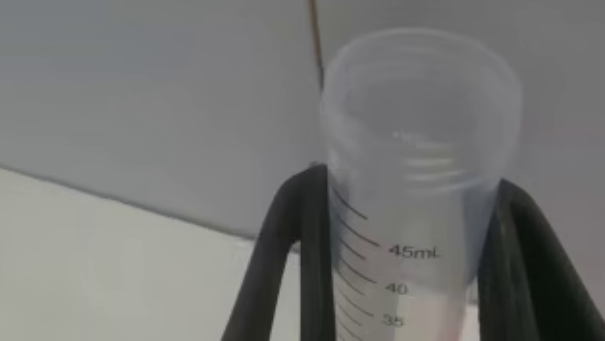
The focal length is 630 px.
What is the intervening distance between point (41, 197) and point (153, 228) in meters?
0.109

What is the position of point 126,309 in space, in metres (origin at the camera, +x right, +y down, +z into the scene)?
(-0.125, 0.099, 0.449)

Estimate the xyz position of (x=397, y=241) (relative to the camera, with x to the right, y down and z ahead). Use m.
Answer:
(0.017, 0.013, 0.110)

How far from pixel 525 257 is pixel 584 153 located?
21.1 cm

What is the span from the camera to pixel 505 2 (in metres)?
0.249

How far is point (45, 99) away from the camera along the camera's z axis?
0.450m

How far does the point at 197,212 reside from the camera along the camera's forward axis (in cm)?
48.1

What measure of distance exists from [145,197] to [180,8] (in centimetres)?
20.5

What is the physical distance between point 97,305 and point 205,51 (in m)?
0.217

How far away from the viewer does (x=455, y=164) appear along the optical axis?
103 millimetres

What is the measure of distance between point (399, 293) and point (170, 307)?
35.6 centimetres

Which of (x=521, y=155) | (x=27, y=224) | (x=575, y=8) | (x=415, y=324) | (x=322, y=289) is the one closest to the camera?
(x=322, y=289)

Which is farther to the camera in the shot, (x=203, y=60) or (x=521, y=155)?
(x=203, y=60)

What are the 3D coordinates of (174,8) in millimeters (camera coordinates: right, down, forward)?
(-64, -81, 331)

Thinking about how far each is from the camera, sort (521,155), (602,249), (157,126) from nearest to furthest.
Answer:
1. (521,155)
2. (602,249)
3. (157,126)

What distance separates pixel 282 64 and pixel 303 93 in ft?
0.064

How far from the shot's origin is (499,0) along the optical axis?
0.249m

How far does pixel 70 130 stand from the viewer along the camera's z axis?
46.8 cm

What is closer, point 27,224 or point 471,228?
point 471,228

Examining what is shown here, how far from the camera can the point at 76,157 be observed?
49.3cm

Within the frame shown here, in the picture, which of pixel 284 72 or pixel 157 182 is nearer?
pixel 284 72

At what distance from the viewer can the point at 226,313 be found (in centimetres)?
43.6

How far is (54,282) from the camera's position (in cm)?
47.4
